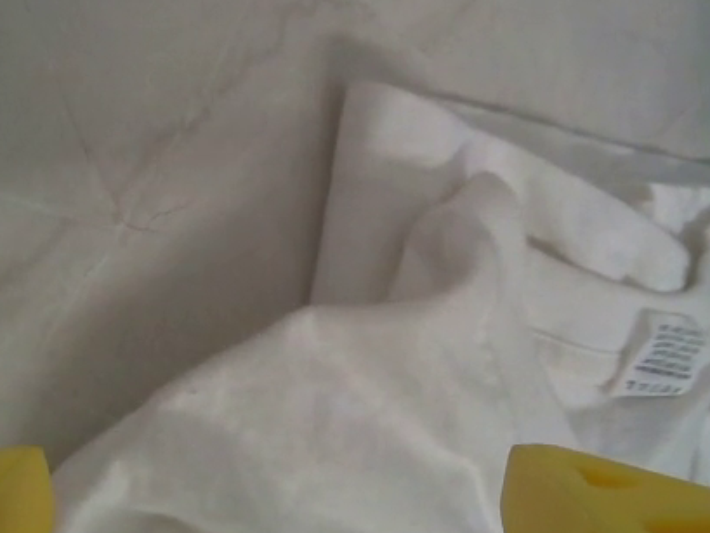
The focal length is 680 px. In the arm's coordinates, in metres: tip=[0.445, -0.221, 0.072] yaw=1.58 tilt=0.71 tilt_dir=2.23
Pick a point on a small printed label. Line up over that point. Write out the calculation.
Small printed label: pixel (660, 368)
Where the gripper would land: (176, 421)
Offset right in the picture: about 0.147 m
Offset up in the picture: about -0.011 m (measured in the arm's xy plane; from this camera angle, the point appears above the landing spot)
Picture right, in the arm's axes = (cos(yaw), sin(yaw)) = (cos(1.58), sin(1.58)) = (-0.009, 1.000)
Picture up, in the arm's axes = (-sin(yaw), cos(yaw)) = (-1.000, -0.009)
Move = offset right * picture right + offset up * picture up = 0.147 * (-0.009, 1.000) + (-0.011) * (-1.000, -0.009) = (0.010, 0.147) m
Goal = tip + move = (0.445, -0.221) + (0.010, 0.147) = (0.455, -0.074) m
Distance to move = sqrt(0.010^2 + 0.147^2) = 0.147 m
Lined up to begin with (within 0.02 m)? 0.147 >= 0.02, so no
